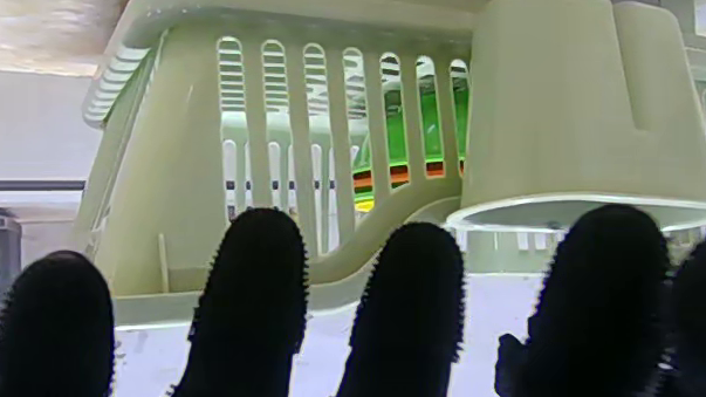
How far are the dishrack at column 178, row 151 and the surface at column 170, row 308 from each other? Round it.
I get 7 centimetres.
How much farther from the viewer is the surface at column 89, row 68 than the surface at column 129, row 136? Round it.
Around 25 centimetres deeper.
Estimate the distance between the camera and the surface at column 170, row 308. Round it.
Its depth is about 25 centimetres.
Report the depth value at the surface at column 493, row 76. Round it.
30 centimetres, roughly.
In three-dimensional space, how far apart are the surface at column 493, row 76 and the surface at column 89, row 68? Round it.
They're about 39 centimetres apart.
please estimate depth for the dishrack at column 178, row 151
Round it.
Estimated at 28 centimetres.
Compute the depth of the surface at column 285, row 175 in camera coordinates. Round it.
About 30 centimetres from the camera.
